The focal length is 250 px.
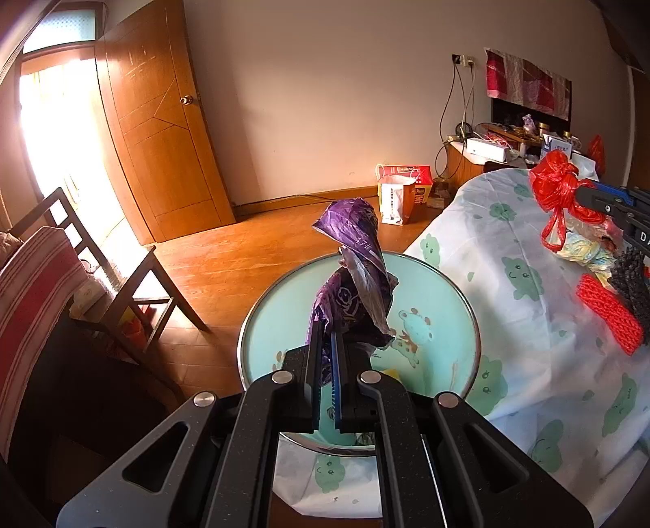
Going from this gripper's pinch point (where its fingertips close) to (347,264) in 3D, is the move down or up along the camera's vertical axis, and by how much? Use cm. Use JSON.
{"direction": "up", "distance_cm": 3.6}

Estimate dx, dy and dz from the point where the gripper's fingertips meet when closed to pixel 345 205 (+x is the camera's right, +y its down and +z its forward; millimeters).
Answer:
(16, -83, 62)

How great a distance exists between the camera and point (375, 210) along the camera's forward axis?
5.193 ft

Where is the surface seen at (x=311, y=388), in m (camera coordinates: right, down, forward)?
(-0.005, 0.040, 0.076)

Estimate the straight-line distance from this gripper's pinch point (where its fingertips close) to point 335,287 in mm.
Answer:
26

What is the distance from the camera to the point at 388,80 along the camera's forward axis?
48.83 inches

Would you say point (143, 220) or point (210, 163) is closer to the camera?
point (210, 163)

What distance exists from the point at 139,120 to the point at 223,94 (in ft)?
2.089

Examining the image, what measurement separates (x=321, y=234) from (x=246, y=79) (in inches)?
44.95

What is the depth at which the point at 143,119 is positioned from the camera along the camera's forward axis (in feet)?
3.775

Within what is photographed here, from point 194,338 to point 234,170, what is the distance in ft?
3.902

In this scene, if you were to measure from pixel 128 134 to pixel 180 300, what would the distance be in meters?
1.388

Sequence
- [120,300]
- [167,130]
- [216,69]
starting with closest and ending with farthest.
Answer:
[120,300]
[216,69]
[167,130]

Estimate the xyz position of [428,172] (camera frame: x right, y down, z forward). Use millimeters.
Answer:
(663, -611, 1435)

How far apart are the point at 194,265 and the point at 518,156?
7.076 ft

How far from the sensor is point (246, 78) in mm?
1213

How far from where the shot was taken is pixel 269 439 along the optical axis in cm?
5.1

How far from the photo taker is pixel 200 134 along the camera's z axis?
1308 mm

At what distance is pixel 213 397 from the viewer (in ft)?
0.209

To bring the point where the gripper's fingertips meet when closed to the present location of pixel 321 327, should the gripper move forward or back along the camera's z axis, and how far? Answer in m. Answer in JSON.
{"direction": "back", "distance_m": 0.018}

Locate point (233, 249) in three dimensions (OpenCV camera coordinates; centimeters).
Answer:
(-57.5, -11.2, 150.1)

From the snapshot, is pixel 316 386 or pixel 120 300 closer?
pixel 316 386

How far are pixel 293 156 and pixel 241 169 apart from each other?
1.279 ft

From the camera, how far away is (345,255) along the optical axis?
0.537ft

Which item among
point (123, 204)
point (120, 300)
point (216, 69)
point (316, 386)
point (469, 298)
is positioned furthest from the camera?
point (123, 204)

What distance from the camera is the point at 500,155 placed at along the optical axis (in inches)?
41.01

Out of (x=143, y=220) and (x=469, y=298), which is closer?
(x=469, y=298)
